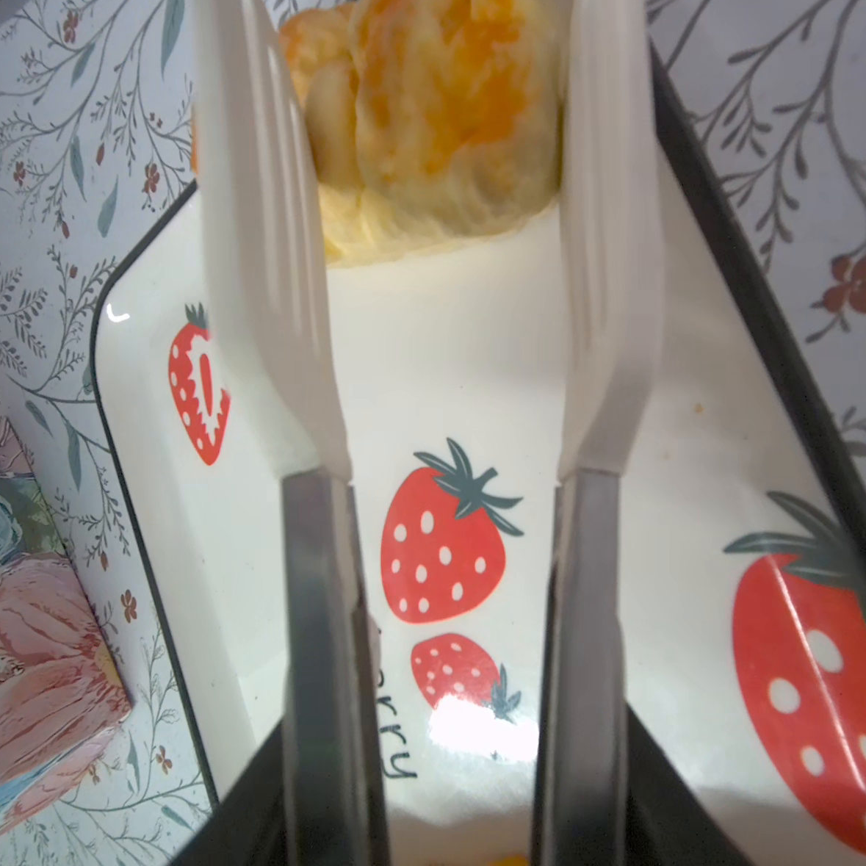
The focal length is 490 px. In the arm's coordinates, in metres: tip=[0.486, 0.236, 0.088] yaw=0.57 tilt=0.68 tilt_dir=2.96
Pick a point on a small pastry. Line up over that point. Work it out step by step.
Small pastry: at (432, 123)
Spot straight below the gripper: (562, 587)
Offset right in the picture ≈ -0.013 m
Offset up in the picture ≈ 0.110 m
Picture right, in the arm's axes = (cos(yaw), sin(yaw)) = (cos(0.57), sin(0.57)) = (0.842, 0.540)
Picture up, in the arm's axes = (-sin(yaw), cos(yaw)) = (-0.540, 0.842)
Move = offset right × picture right + offset up × picture up = -0.013 × (0.842, 0.540) + 0.110 × (-0.540, 0.842) = (-0.070, 0.086) m
New position = tip + move = (0.486, 0.236) + (-0.070, 0.086) = (0.416, 0.322) m
Distance to move = √((-0.070)² + 0.086²) = 0.111 m
Lined up before the move (within 0.02 m)? 0.111 ≥ 0.02, so no
